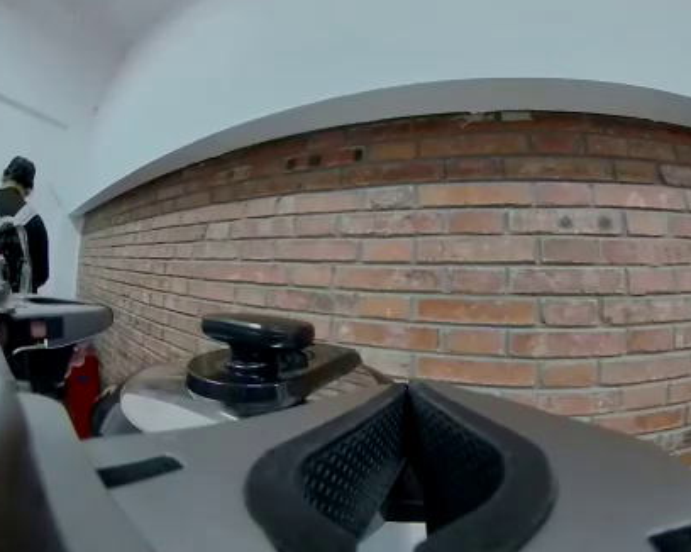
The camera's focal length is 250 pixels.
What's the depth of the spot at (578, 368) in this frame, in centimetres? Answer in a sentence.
Along the camera's viewing axis, the spot at (578, 368) is 33.4 centimetres out.
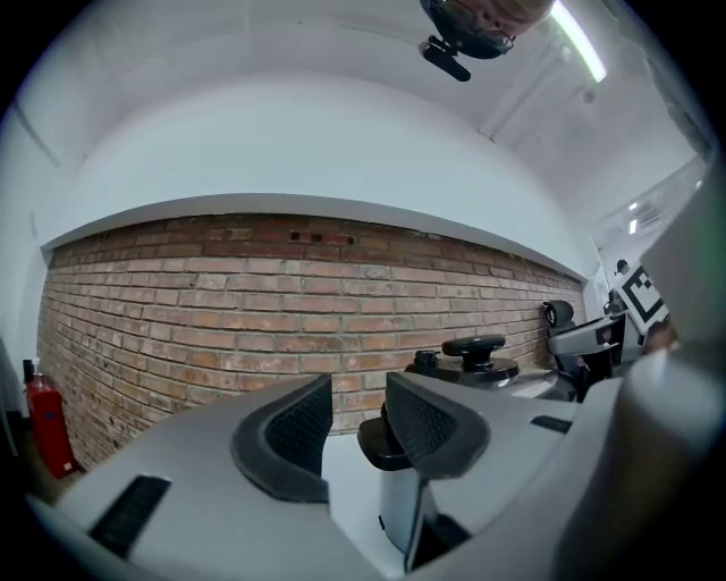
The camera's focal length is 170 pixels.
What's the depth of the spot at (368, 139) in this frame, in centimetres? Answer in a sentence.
Along the camera's viewing axis, the spot at (368, 139) is 57.5 centimetres out.
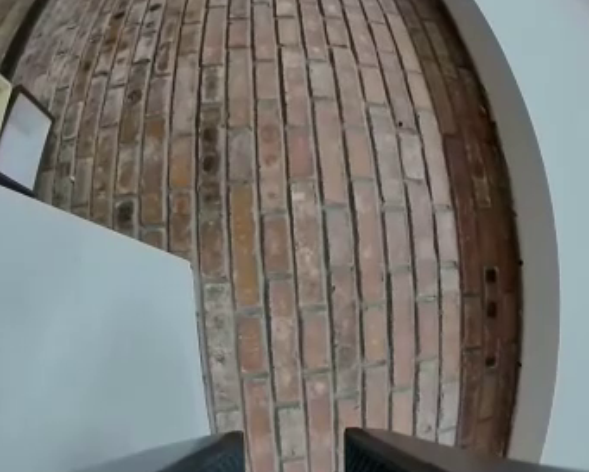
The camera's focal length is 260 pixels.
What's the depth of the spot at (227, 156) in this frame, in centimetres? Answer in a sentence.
Along the camera's viewing axis, the spot at (227, 156) is 51.6 centimetres out.
